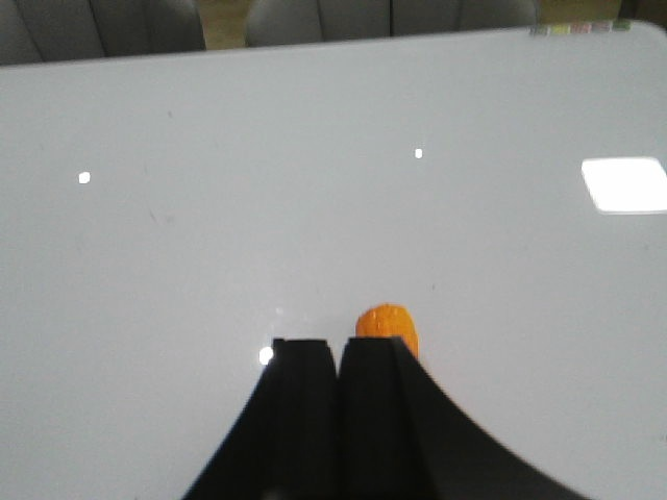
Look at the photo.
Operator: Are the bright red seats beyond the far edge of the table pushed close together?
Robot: The seats are grey, not red.
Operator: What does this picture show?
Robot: A black gripper reaches over a shiny, pale table with a small, round orange object on it, and grey seats stand along the far side.
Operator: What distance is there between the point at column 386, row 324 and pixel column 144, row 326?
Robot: 21.1 cm.
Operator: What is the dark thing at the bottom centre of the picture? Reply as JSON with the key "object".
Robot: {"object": "black gripper"}
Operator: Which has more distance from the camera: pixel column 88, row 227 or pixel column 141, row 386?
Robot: Pixel column 88, row 227.
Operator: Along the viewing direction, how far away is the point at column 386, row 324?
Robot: 35.9 cm.
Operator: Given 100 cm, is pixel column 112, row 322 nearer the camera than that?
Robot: Yes.
